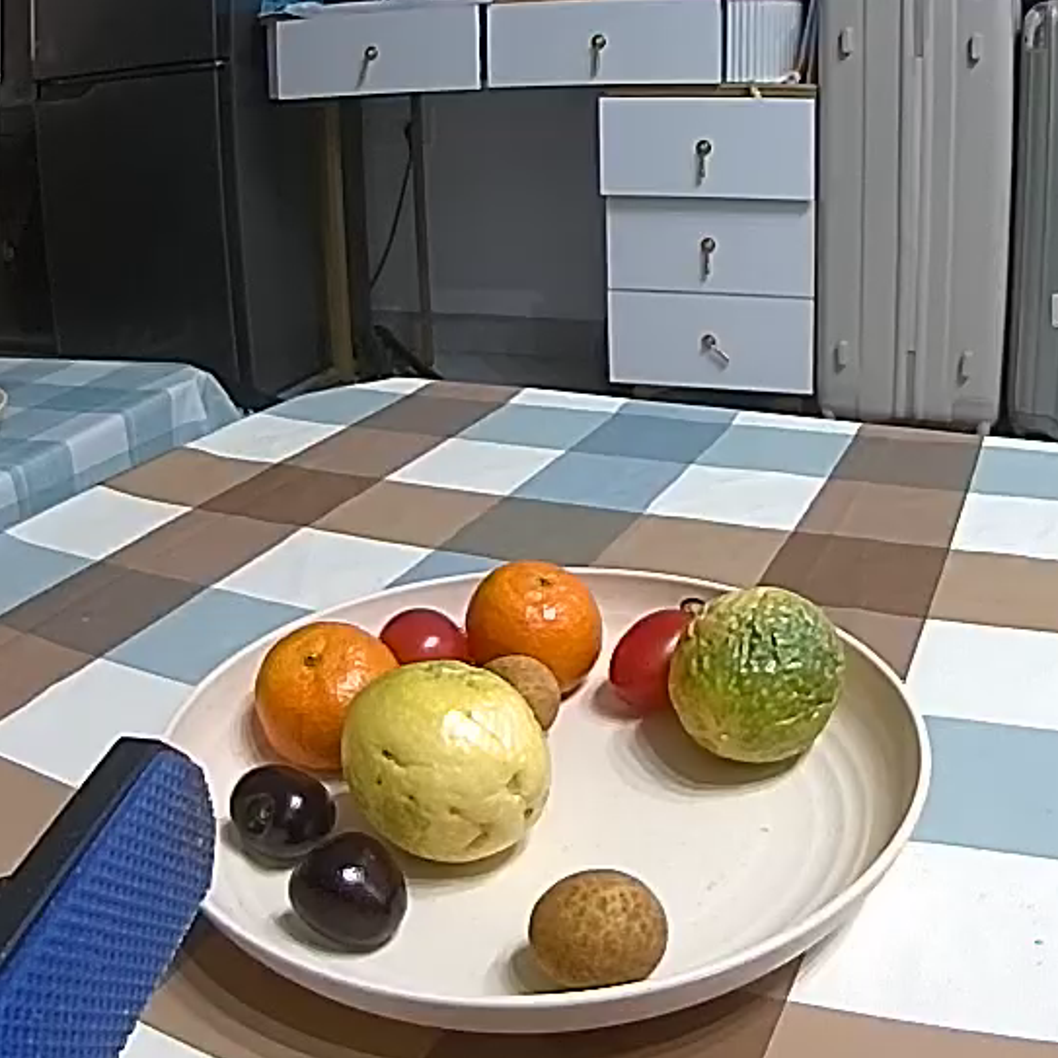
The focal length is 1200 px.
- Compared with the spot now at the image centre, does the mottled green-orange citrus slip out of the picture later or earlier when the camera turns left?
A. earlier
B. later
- A
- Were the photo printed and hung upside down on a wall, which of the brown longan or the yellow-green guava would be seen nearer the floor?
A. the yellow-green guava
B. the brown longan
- A
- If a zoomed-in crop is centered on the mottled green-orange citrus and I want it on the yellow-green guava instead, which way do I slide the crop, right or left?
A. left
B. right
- A
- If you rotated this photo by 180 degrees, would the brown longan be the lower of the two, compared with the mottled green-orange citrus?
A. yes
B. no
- B
